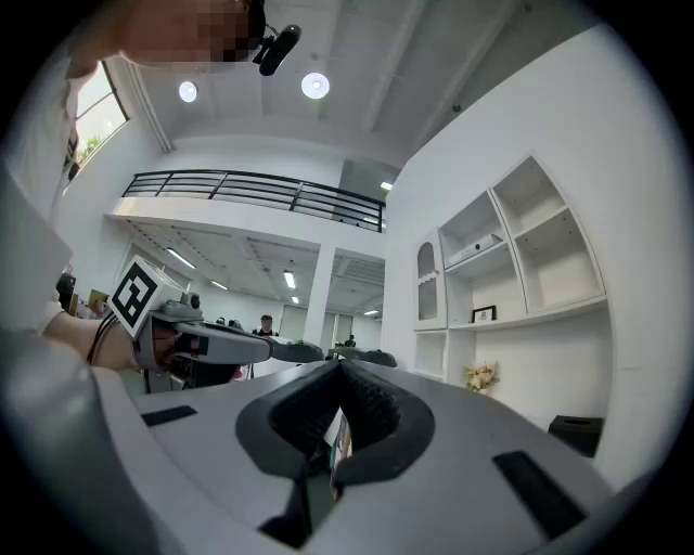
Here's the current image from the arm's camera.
Prompt: Point to the black mezzanine railing, then give the depth in centimetres.
Response: (249, 193), 252 cm

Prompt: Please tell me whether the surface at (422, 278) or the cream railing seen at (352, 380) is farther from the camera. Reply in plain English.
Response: This image doesn't seem to have a cream railing in it.

